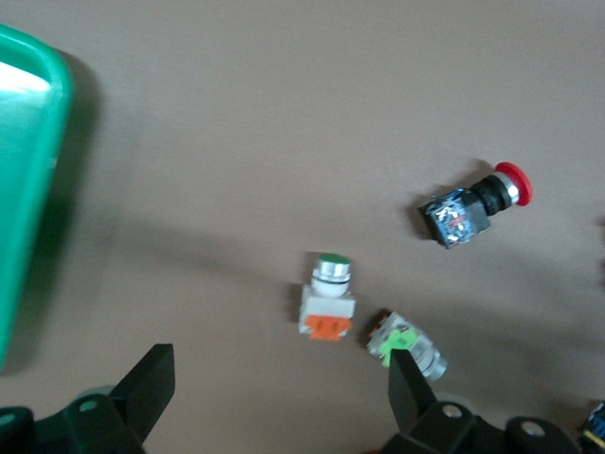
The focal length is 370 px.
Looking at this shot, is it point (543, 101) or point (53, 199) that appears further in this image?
point (543, 101)

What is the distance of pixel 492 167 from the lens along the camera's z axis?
0.975ft

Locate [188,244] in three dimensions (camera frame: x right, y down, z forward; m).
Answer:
(-0.090, 0.010, 0.281)

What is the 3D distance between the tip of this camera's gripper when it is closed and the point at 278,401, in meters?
0.172

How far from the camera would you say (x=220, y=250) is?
0.935 feet

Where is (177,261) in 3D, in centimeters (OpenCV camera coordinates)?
(-9.9, 2.4, 28.3)

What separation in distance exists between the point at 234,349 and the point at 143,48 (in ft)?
0.772

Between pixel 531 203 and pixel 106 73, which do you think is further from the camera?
pixel 531 203

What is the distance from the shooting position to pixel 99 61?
0.250 metres

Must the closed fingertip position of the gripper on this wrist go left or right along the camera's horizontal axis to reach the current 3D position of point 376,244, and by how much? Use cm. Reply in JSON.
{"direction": "right", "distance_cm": 6.8}

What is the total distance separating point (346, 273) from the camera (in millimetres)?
278

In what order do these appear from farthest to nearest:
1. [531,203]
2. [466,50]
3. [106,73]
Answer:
[531,203]
[466,50]
[106,73]

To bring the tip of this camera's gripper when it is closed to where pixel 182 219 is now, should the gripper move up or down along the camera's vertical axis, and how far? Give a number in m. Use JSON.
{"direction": "up", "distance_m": 0.071}

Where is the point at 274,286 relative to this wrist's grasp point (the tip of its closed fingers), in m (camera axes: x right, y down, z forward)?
(-0.015, -0.018, 0.131)

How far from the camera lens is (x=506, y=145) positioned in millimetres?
295

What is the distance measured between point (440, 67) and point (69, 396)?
1.279ft

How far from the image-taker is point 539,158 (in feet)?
0.983

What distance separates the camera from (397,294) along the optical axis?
1.015ft

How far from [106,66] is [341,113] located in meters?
0.169

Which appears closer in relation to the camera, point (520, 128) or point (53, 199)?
point (53, 199)

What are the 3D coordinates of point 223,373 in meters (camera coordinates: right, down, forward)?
(-0.068, 0.118, 0.304)

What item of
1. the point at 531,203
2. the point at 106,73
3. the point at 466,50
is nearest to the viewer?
the point at 106,73

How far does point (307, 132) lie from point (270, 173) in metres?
0.041

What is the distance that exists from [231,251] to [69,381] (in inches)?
6.58

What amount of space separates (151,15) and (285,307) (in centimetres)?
23.4

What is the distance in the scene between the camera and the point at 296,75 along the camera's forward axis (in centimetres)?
26.6

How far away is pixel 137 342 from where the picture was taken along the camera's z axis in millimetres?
291
